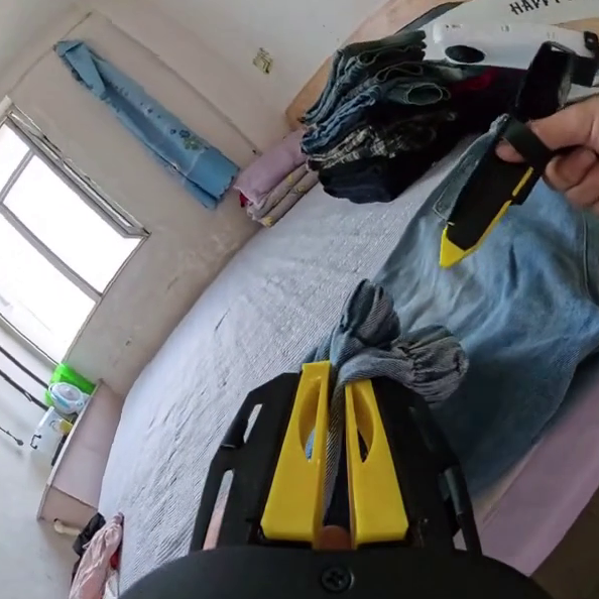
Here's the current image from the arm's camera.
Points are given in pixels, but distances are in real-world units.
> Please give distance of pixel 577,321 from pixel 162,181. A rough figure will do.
228 cm
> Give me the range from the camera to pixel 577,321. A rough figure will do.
14 cm
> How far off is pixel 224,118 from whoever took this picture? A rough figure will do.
186 cm
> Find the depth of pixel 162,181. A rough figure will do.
189 cm
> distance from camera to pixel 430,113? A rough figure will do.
60 cm
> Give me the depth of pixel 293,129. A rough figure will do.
192 cm
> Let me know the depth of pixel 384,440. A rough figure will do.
8 cm
